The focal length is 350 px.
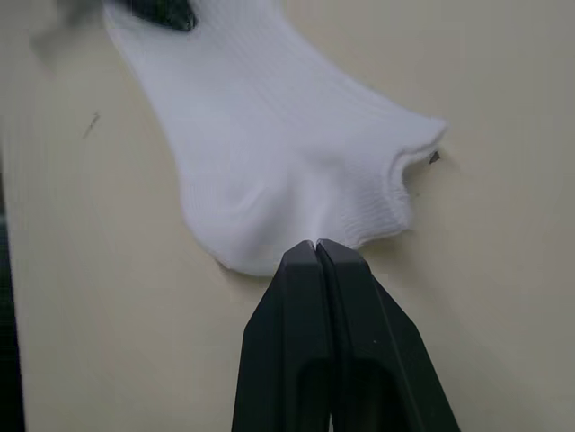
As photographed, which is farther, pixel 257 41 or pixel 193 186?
pixel 257 41

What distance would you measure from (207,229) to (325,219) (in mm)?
39

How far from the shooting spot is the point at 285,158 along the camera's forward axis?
13.0cm

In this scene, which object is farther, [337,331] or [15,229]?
[15,229]

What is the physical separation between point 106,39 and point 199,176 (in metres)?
0.123

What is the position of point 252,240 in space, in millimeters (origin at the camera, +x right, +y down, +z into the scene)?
(-11, 8, 111)

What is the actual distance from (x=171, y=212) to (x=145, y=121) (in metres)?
0.053

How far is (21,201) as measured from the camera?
142 mm

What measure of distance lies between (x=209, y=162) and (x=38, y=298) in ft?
0.253

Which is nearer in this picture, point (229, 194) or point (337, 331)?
point (337, 331)

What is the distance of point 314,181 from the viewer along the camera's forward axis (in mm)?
121

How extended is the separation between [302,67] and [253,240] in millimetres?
92

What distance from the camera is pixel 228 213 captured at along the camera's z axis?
0.388 ft

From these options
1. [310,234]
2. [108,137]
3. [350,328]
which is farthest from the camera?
[108,137]

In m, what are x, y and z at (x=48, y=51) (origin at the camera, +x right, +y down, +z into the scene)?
(-0.131, -0.091, 0.191)

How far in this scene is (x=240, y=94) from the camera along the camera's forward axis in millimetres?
158

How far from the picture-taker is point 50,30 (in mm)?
201

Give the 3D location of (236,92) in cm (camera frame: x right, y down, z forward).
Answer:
(-2.2, -5.6, 15.9)

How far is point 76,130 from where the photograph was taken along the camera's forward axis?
0.160 m

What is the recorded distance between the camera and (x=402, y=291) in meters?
0.111

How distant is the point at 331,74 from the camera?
0.512 ft

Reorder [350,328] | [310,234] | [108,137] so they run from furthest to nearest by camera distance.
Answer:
[108,137]
[310,234]
[350,328]
